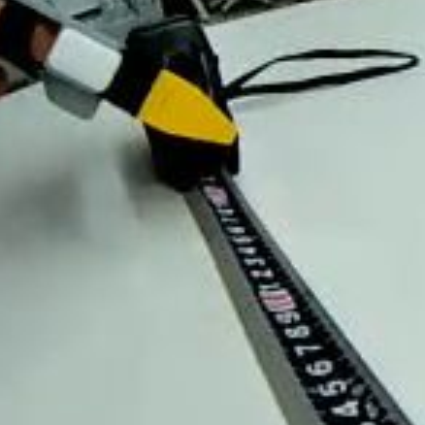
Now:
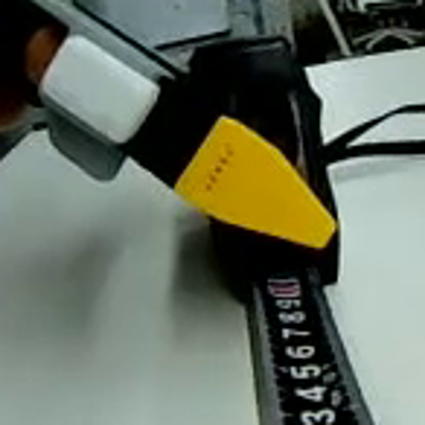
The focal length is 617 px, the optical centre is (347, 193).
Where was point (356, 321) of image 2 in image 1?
[264, 195]
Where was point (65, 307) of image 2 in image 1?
[58, 223]
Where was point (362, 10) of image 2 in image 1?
out of view
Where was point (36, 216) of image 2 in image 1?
[0, 175]
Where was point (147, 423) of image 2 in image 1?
[146, 268]
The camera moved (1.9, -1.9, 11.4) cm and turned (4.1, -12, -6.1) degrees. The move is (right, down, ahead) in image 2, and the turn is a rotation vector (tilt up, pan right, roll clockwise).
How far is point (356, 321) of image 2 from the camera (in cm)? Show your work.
In image 1: (264, 195)
Lens distortion: small
Without the rotation = (264, 195) rotated by (-4.1, 12, 6.1) degrees = (391, 237)
Shift in y = 237 − 321 = -84 px
Pixels from centre = 237 − 193 = 44 px
Depth = (focal length × move down − pixels from centre × move ahead) / shift = (617 × (-1.9) − 44 × 11.4) / (-84) = (-1172.3 − 501.6) / (-84) = -1673.9 / (-84) = 19.9 cm
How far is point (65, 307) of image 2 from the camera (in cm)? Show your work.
In image 1: (58, 223)
Lens distortion: too large to triangulate
Depth ≈ 22.5 cm
